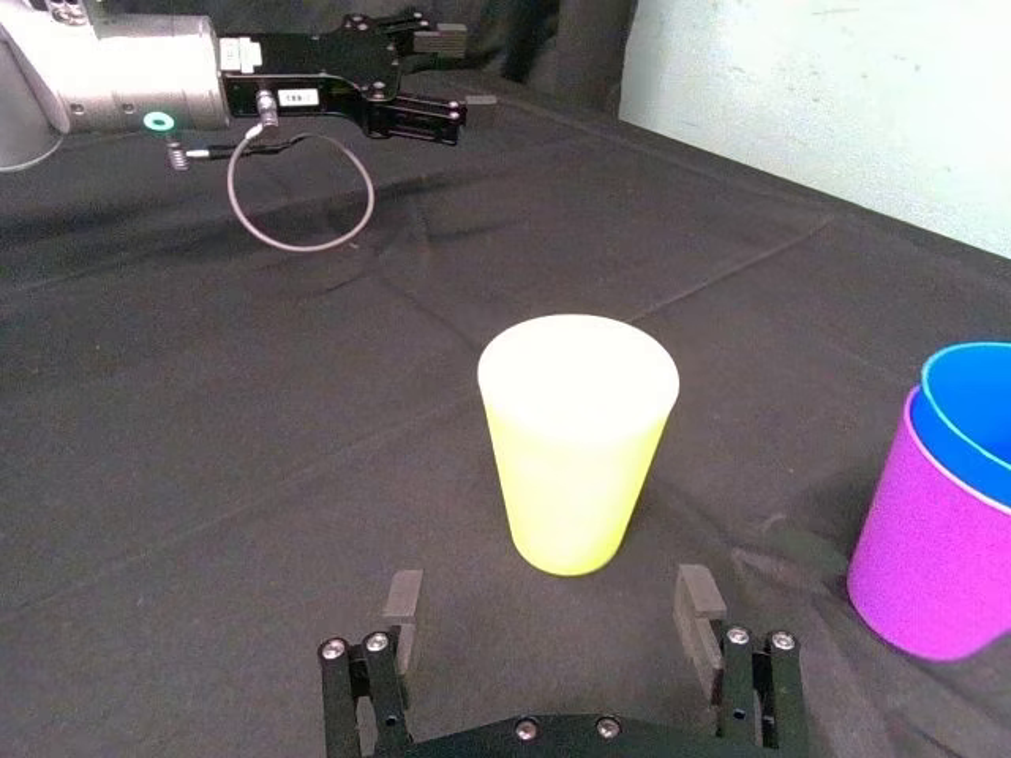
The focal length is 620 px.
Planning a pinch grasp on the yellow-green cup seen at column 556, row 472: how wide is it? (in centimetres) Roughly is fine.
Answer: Approx. 5 cm.
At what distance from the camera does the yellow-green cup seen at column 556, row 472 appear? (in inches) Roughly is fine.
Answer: Approx. 7 in.
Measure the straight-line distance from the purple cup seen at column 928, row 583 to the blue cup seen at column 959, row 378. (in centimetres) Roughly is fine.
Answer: Approx. 6 cm.
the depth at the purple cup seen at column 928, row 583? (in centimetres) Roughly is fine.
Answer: Approx. 19 cm.
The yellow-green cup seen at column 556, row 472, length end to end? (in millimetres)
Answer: Approx. 90 mm.
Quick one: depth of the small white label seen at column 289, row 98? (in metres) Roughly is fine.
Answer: Approx. 0.34 m.
